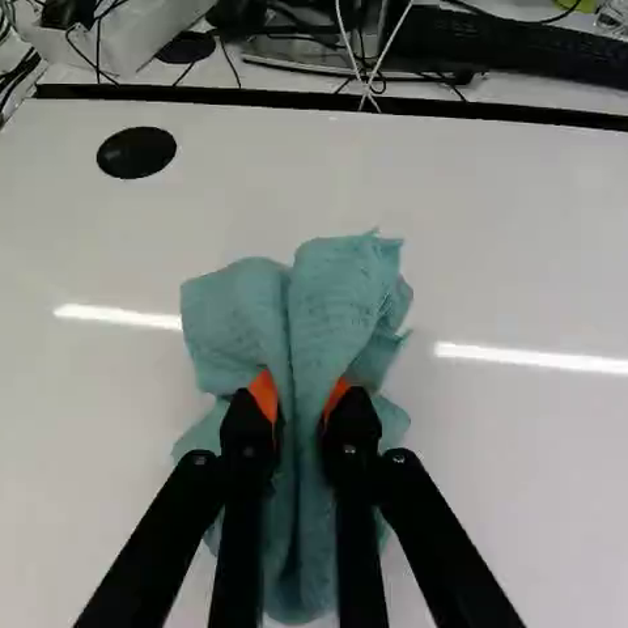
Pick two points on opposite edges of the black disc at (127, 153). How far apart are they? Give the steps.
Physical span ≈ 8.9 cm
Edge pixels: (97, 153), (175, 153)
Apparent span = 175 - 97 = 78 px
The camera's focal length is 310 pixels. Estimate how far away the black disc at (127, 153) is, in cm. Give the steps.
Depth = focal length · physical span / apparent span = 310 · 8.9 / 78 = 35.4 cm
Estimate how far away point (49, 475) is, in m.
0.21
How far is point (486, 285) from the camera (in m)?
0.28
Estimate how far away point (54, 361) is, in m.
0.24
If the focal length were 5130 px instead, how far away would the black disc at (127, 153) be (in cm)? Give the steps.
Depth = focal length · physical span / apparent span = 5130 · 8.9 / 78 = 585.3 cm
